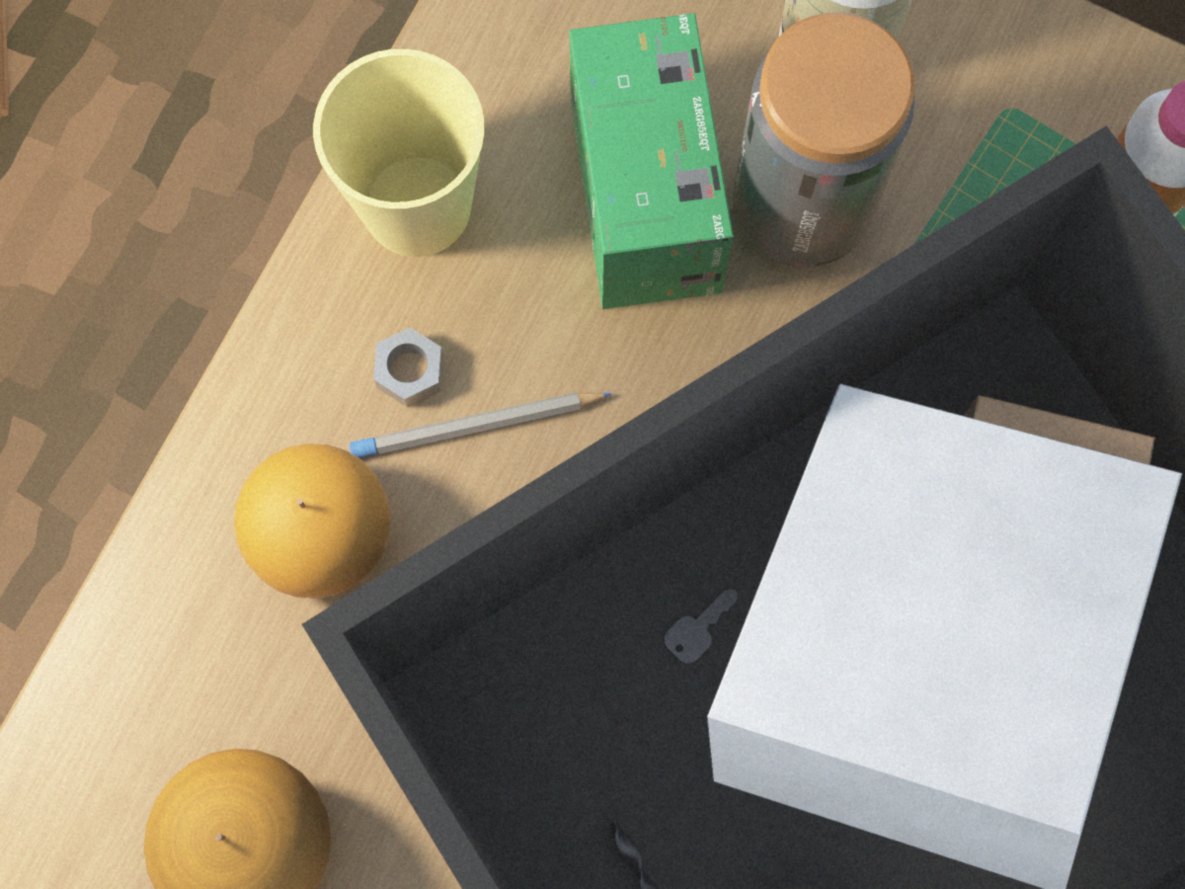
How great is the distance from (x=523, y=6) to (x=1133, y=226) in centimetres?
36.0

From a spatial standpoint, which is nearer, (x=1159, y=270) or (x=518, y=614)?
(x=1159, y=270)

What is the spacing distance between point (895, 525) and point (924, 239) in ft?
0.40

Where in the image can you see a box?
(649, 160)

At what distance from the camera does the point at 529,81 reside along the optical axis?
3.423 ft

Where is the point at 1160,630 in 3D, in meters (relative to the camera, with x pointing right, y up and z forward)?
(0.277, -0.091, 0.971)

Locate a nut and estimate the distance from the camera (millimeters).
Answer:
(399, 348), 997 millimeters

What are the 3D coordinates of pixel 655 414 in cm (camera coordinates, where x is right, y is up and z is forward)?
(2.6, 1.2, 82.4)

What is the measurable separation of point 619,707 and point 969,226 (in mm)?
289

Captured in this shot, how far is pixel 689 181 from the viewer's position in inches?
36.93

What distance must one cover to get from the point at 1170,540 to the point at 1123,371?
0.302 ft

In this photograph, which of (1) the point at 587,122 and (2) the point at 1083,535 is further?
(1) the point at 587,122

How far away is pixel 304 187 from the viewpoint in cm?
189.4

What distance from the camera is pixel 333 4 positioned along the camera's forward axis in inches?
76.31

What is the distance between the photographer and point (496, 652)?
3.177 ft

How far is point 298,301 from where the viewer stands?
1.01 meters

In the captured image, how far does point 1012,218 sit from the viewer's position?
850 millimetres

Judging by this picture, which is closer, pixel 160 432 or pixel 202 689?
pixel 202 689

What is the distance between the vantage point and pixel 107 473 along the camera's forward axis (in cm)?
182.8
